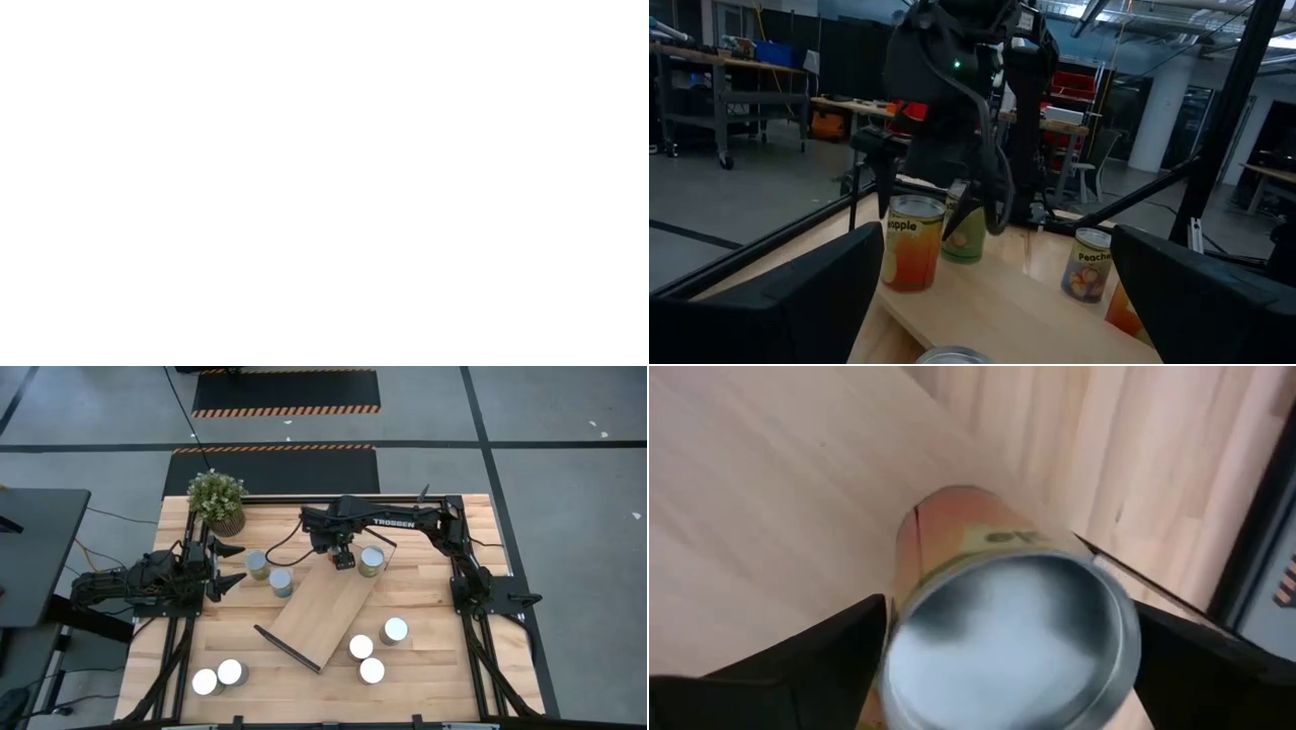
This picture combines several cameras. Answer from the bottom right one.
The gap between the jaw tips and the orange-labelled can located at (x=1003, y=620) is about 0.017 m.
